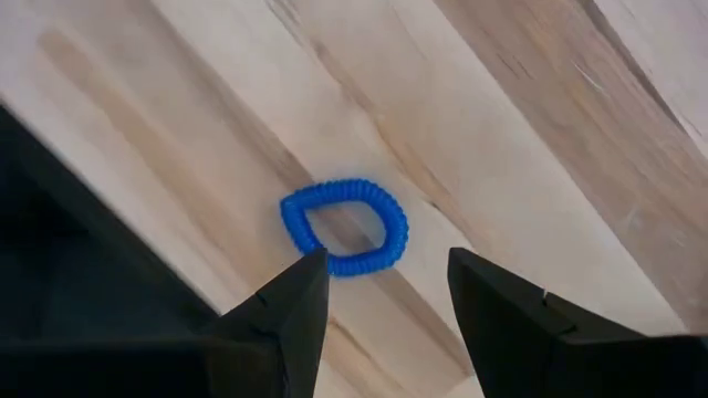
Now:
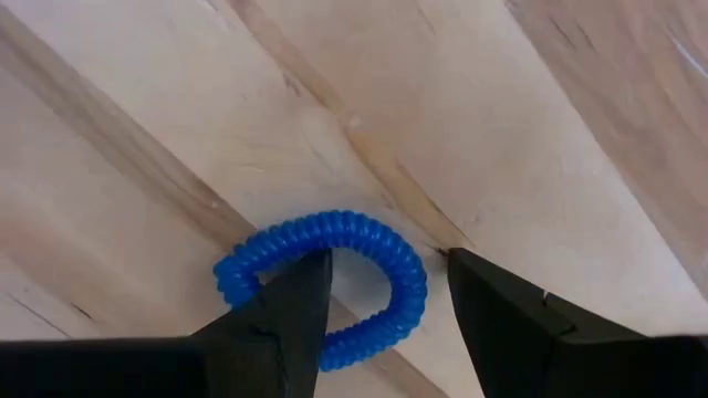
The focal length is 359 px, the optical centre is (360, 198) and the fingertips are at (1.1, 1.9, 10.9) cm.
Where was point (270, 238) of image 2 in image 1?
[317, 190]
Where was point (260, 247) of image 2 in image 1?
[310, 194]
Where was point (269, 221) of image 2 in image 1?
[323, 174]
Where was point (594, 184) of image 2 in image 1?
[538, 167]
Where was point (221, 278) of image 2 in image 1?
[283, 209]
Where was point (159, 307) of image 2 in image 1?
[244, 224]
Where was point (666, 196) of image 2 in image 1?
[590, 175]
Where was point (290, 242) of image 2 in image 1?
[329, 194]
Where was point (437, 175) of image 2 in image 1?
[432, 153]
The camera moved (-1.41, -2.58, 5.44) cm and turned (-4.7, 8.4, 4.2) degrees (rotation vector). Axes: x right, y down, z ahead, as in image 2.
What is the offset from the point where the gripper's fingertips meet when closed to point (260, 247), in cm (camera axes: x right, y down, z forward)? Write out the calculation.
Match in image 1: (310, 194)
Lens distortion: small
Without the rotation = (310, 194) rotated by (4.7, -8.4, -4.2) degrees = (253, 170)
Parallax in y = 170 − 247 = -77 px
Pixels from centre = 170 − 198 = -28 px
Depth = (focal length × move down − pixels from centre × move ahead) ÷ parallax = (359 × (-2.58) − (-28) × 5.44) ÷ (-77) = (-926.22 − (-152.32)) ÷ (-77) = -773.9 ÷ (-77) = 10.1 cm
Right of the camera = (x − centre x) × depth ÷ focal length = (260 − 360) × 10.1 ÷ 359 = -2.8 cm
Down from the camera = (y − centre y) × depth ÷ focal length = (247 − 198) × 10.1 ÷ 359 = 1.4 cm
From the fingertips = (right, down, depth) − fingertips = (-2.8, 1.4, 10.1) − (1.1, 1.9, 10.9) = (-3.9, -0.5, -0.8) cm
Is that point where the fingertips would close? maybe
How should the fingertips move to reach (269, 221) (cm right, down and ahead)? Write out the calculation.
Match in image 1: (323, 174)
Lens distortion: small
Without the rotation = (323, 174) rotated by (4.7, -8.4, -4.2) degrees = (265, 148)
Parallax in y = 148 − 221 = -73 px
Pixels from centre = 148 − 198 = -50 px
Depth = (focal length × move down − pixels from centre × move ahead) ÷ parallax = (359 × (-2.58) − (-50) × 5.44) ÷ (-73) = (-926.22 − (-272)) ÷ (-73) = -654.22 ÷ (-73) = 9.0 cm
Right of the camera = (x − centre x) × depth ÷ focal length = (269 − 360) × 9.0 ÷ 359 = -2.3 cm
Down from the camera = (y − centre y) × depth ÷ focal length = (221 − 198) × 9.0 ÷ 359 = 0.6 cm
From the fingertips = (right, down, depth) − fingertips = (-2.3, 0.6, 9.0) − (1.1, 1.9, 10.9) = (-3.4, -1.3, -1.9) cm
Is that point where the fingertips would close? no
